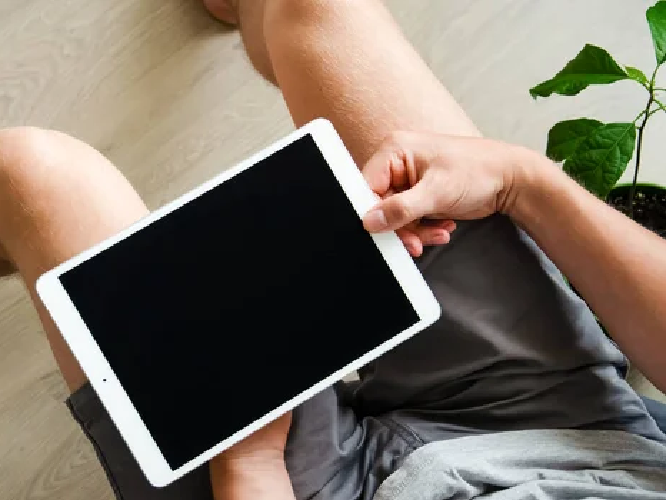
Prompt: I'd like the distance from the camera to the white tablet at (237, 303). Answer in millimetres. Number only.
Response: 908

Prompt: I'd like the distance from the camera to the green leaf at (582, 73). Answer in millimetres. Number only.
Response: 1025

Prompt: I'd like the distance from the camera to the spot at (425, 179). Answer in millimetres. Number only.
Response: 916

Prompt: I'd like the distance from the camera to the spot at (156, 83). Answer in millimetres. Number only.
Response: 1332

